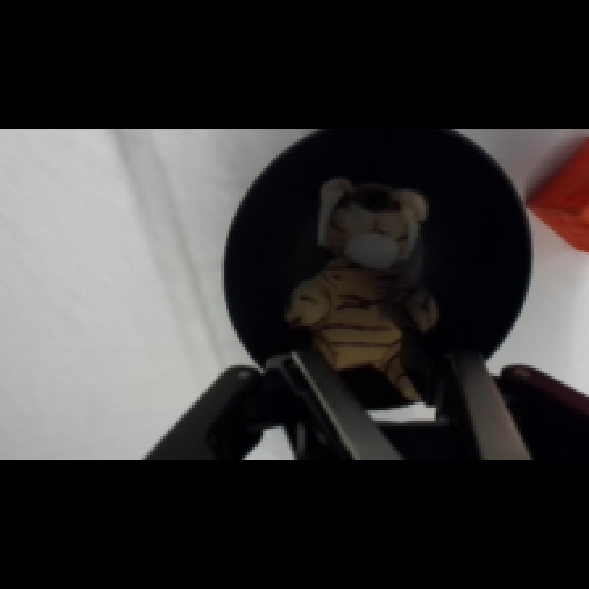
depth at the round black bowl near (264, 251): 21 centimeters
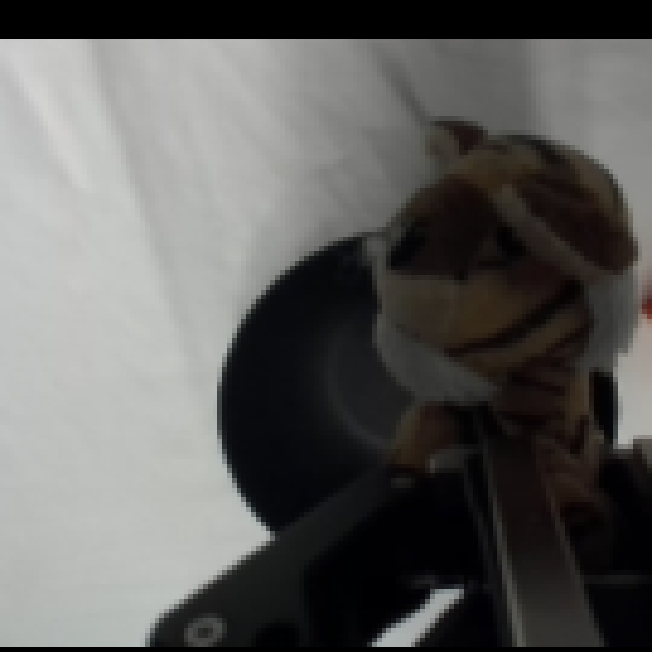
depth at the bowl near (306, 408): 31 centimeters
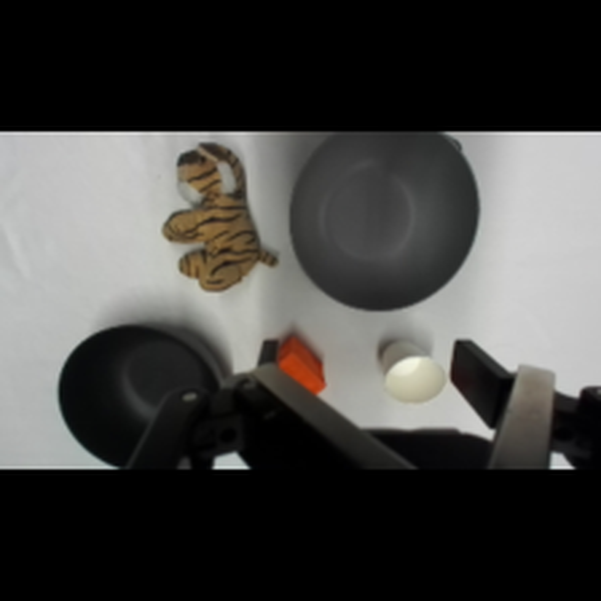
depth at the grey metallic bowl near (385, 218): 36 centimeters
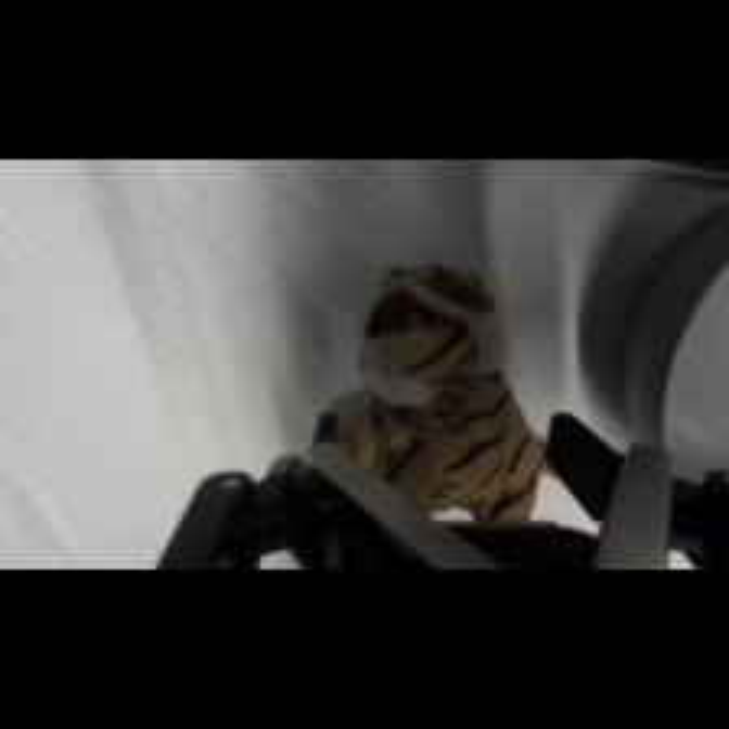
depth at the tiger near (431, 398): 15 centimeters
